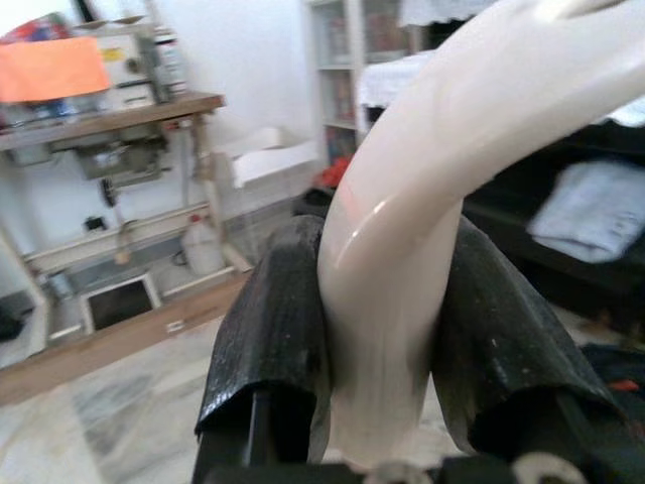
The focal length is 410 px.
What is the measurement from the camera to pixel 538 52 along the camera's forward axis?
0.080m

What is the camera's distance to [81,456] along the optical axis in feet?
3.266

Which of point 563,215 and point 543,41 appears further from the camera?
point 563,215

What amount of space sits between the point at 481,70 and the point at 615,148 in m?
0.897

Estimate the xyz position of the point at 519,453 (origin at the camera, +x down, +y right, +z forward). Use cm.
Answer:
(4.8, 4.3, 9.0)

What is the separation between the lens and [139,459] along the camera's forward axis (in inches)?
38.11

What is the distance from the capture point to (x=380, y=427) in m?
0.083

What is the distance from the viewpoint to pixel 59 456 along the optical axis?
100.3 cm

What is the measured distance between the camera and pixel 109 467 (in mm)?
960

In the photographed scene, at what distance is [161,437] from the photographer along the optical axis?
101.2 cm

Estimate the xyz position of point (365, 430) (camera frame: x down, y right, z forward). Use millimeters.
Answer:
(39, 8, 83)

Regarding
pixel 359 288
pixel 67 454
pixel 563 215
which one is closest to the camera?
pixel 359 288

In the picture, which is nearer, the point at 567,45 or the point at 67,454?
the point at 567,45

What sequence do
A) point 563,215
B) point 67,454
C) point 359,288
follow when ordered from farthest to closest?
point 67,454 → point 563,215 → point 359,288

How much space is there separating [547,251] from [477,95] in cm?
87.3

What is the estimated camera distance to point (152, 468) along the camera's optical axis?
94.3cm

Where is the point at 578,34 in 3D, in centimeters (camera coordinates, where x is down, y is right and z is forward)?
(-3.8, 4.8, 7.6)

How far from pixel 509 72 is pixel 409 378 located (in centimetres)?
6.4

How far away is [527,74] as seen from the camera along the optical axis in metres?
0.081

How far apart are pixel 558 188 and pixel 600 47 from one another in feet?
2.924

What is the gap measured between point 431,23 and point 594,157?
2.180 ft

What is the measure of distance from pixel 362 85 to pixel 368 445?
1.187 m
